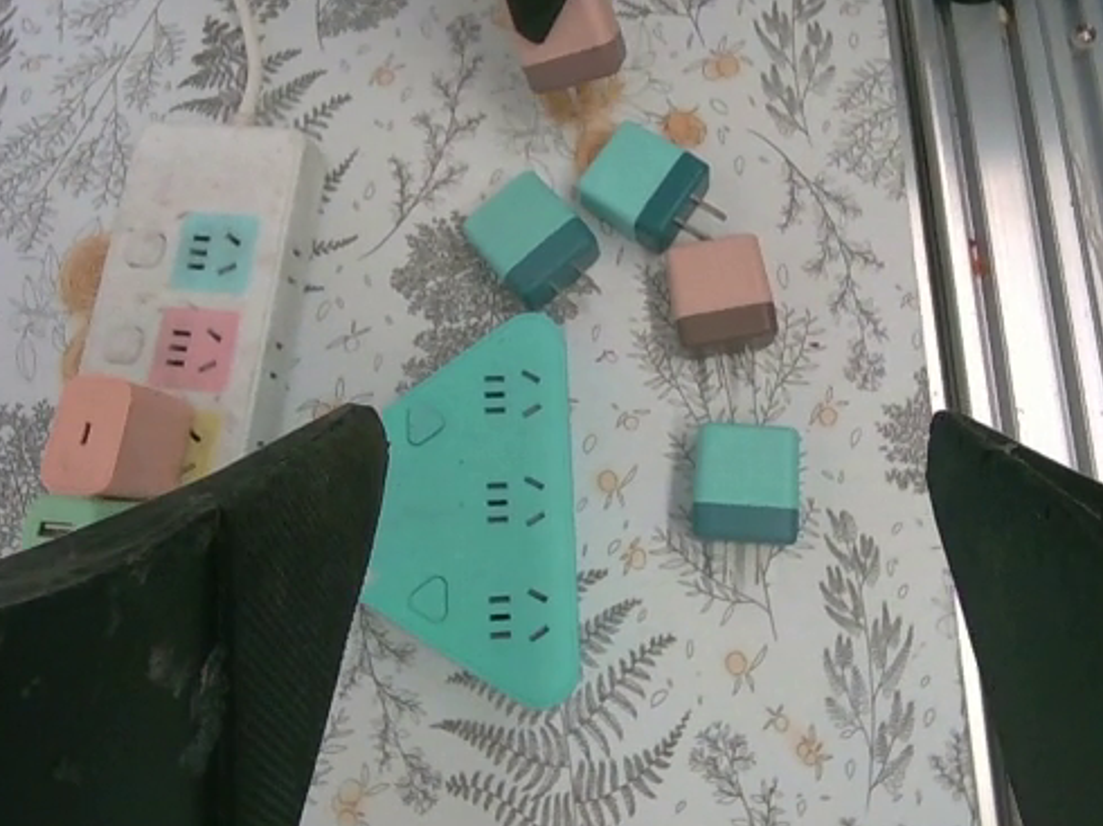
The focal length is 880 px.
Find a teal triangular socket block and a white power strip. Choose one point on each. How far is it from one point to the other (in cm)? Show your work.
Teal triangular socket block: at (476, 550), depth ≈ 33.1 cm
White power strip: at (194, 313), depth ≈ 36.6 cm
Gap across the image ≈ 15.3 cm
Depth gap = 36.6 − 33.1 = 3.5 cm
Total distance = √(gap across the image² + depth gap²) = √(15.3² + 3.5²) = 15.7 cm
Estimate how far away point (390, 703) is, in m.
0.353
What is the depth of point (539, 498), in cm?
34.0
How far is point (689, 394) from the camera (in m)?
0.380
